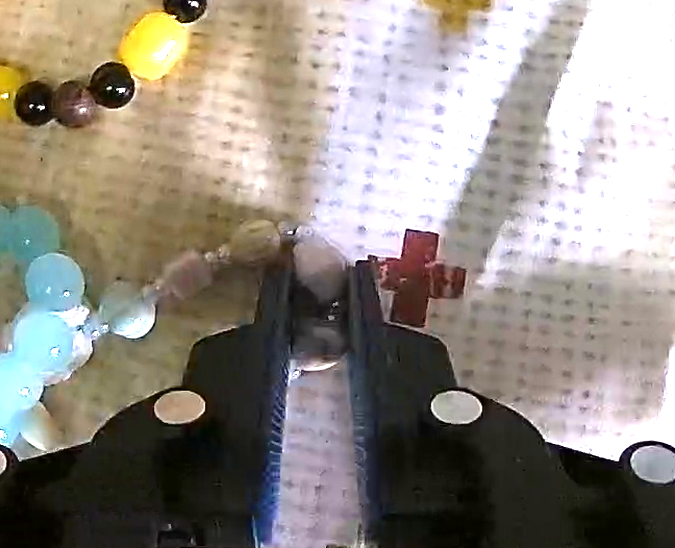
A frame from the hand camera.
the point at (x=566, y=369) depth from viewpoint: 0.12 metres
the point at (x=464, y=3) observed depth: 0.12 metres
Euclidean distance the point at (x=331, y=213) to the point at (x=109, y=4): 0.07 metres
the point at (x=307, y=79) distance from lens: 0.12 metres
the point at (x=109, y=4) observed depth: 0.12 metres
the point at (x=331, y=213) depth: 0.12 metres
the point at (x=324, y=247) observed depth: 0.12 metres
